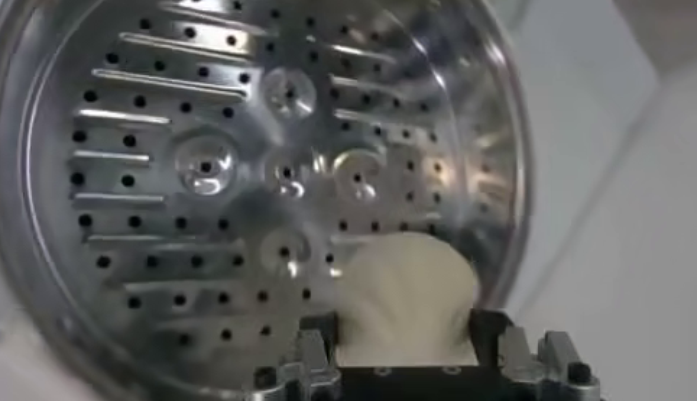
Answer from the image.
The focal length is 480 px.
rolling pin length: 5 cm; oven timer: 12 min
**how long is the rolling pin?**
5 cm

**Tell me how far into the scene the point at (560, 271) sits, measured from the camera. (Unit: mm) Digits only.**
593

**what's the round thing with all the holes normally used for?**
steaming food

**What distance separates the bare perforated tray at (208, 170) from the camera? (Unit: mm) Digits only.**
300

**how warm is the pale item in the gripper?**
can't tell its temperature from a photo.

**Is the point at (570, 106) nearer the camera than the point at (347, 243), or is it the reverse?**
point at (347, 243)

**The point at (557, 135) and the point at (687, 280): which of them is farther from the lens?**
point at (557, 135)

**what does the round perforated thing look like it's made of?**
shiny metal, probably stainless steel

